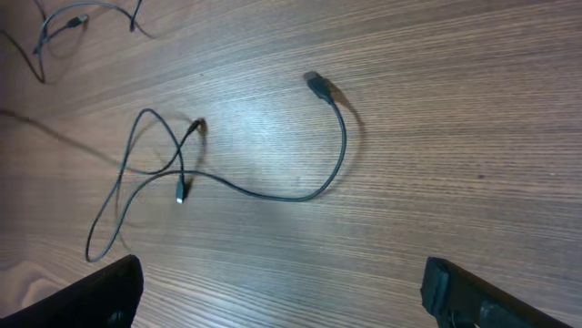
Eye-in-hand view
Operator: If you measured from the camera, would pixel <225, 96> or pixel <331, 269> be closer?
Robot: pixel <331, 269>
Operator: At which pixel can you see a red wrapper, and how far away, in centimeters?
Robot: Red wrapper not visible
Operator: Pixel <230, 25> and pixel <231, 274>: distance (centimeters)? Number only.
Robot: 30
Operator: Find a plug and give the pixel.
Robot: <315, 86>
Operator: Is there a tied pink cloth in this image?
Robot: Nope
